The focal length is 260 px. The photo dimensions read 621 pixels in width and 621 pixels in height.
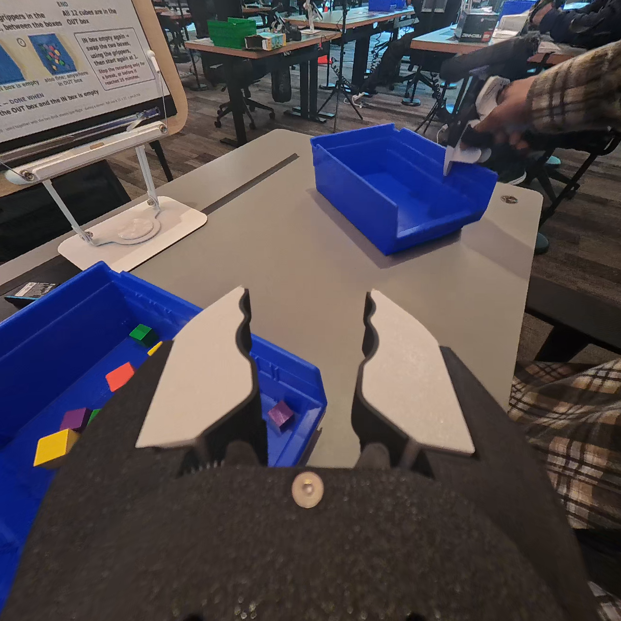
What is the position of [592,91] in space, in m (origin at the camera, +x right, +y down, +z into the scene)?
(0.319, -0.248, 0.295)

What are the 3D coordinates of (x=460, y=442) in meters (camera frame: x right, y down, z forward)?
(0.035, 0.031, 0.062)

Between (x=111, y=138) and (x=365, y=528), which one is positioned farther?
(x=111, y=138)

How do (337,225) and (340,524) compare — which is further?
(337,225)

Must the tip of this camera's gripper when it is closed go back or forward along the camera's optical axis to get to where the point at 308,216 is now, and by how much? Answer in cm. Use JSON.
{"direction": "forward", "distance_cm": 39.0}

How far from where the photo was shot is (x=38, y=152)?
0.315 meters

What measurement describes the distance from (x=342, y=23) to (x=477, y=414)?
11.627 ft

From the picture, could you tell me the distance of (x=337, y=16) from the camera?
268.8cm

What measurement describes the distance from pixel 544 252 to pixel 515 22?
1268mm

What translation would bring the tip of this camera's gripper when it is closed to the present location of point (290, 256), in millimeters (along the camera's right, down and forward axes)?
(-34, -84, 314)

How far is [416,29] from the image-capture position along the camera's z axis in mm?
2969

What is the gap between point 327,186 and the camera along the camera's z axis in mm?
539

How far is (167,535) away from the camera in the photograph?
43mm

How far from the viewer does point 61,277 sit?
1.392 ft

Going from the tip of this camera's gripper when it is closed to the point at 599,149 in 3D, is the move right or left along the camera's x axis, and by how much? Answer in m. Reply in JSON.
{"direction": "right", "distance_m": 1.591}

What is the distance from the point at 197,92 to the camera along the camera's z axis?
370.3cm

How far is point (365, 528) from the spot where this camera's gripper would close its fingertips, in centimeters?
11.0

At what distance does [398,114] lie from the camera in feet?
10.304

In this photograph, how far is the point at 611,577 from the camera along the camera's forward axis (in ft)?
0.650

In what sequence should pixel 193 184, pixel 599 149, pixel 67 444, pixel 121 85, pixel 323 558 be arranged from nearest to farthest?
pixel 323 558 → pixel 67 444 → pixel 121 85 → pixel 193 184 → pixel 599 149

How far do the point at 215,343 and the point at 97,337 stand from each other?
0.323m

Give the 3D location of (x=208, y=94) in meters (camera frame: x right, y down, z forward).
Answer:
(-1.408, -2.989, 3.607)

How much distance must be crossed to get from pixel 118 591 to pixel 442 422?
69mm

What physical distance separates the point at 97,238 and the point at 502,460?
620 mm

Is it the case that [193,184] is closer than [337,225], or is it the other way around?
[337,225]

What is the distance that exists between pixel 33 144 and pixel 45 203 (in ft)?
2.952

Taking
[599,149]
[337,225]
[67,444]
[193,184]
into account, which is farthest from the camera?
[599,149]
